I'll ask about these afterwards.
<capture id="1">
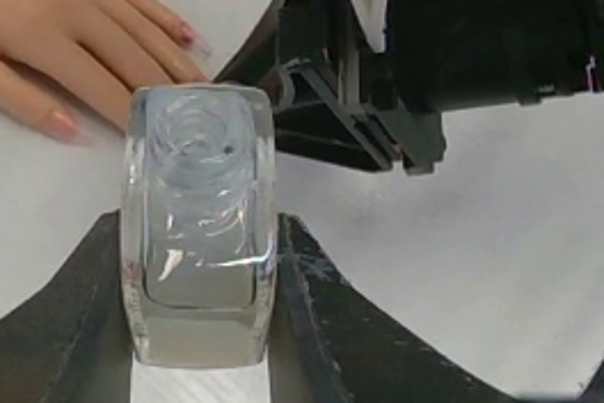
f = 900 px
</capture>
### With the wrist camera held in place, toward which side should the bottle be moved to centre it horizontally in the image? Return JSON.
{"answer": "right"}

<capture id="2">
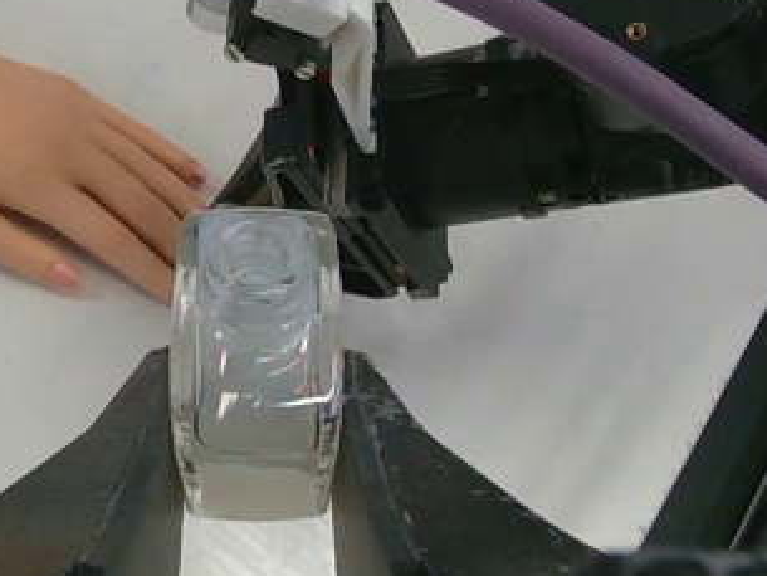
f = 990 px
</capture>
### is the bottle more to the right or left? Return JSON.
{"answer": "left"}

